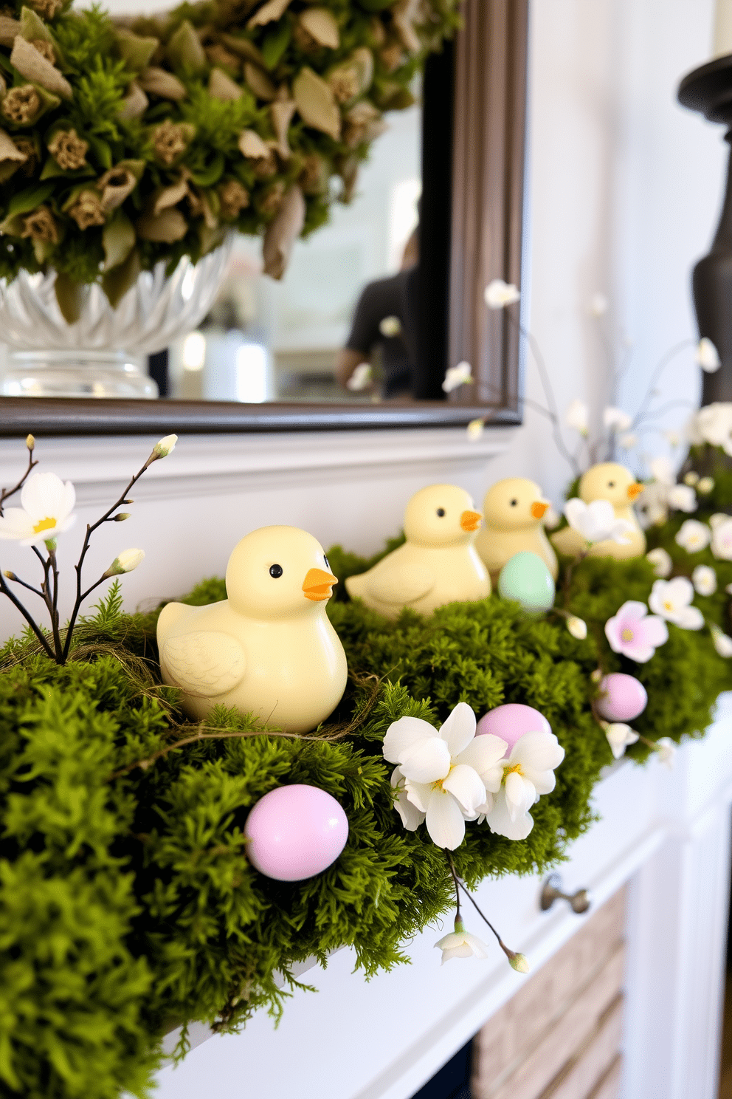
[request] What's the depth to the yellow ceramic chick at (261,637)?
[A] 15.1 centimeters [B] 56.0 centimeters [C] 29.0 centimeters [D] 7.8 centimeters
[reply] B
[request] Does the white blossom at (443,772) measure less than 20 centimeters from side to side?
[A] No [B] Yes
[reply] B
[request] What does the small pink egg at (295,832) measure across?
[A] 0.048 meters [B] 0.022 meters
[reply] A
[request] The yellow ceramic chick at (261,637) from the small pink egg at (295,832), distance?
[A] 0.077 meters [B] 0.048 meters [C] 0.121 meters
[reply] C
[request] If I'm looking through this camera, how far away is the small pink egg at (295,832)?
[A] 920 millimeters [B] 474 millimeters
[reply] B
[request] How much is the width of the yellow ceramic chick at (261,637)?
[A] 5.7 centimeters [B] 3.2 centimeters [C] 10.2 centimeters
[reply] C
